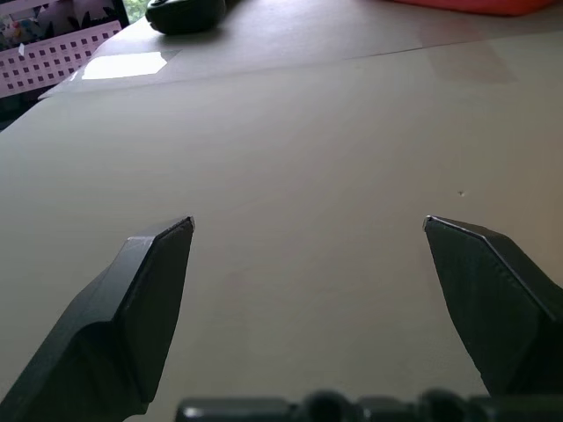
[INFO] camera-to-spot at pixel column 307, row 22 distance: 33.9 cm
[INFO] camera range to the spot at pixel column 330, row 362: 10.2 cm
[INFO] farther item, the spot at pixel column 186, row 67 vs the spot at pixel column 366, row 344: the spot at pixel column 186, row 67
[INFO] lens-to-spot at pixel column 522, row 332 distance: 6.3 cm
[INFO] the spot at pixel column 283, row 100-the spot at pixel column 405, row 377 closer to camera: the spot at pixel column 405, row 377
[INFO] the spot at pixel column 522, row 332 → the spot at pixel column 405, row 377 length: 3.7 cm
